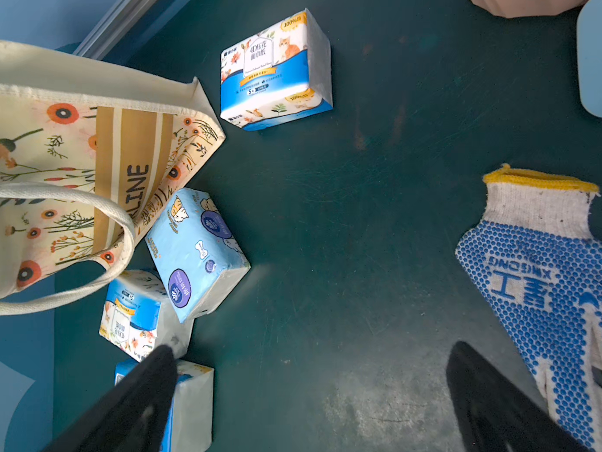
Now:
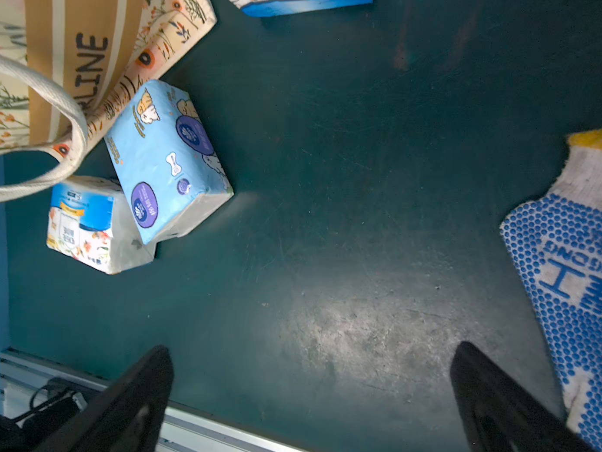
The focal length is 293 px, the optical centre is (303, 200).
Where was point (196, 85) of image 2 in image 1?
[214, 186]
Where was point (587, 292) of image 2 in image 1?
[526, 291]
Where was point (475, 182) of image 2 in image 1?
[430, 223]
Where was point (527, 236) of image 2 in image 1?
[474, 256]
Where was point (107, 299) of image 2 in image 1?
hidden
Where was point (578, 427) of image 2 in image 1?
[557, 413]
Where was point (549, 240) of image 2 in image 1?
[490, 256]
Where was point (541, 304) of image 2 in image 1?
[497, 309]
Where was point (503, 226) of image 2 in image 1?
[457, 251]
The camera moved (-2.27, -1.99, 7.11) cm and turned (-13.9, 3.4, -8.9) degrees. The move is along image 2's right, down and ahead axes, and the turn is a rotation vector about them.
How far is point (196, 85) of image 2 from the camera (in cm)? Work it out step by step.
Match in image 1: (214, 186)
Lens distortion: small, but non-square pixels can throw off triangulation
Estimated depth ≈ 35.8 cm
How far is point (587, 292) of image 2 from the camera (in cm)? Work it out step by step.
Match in image 1: (526, 291)
Lens distortion: small
With the camera's turn undone = (526, 291) rotated by (13.9, -3.4, 8.9) degrees = (479, 244)
Shift in x = 479 - 587 = -108 px
Pixels from centre = 479 - 303 = 176 px
Depth = (focal length * move right - pixels from centre * move ahead) / shift = (293 * (-2.27) - 176 * 7.11) / (-108) = (-665.11 - 1251.36) / (-108) = -1916.47 / (-108) = 17.7 cm
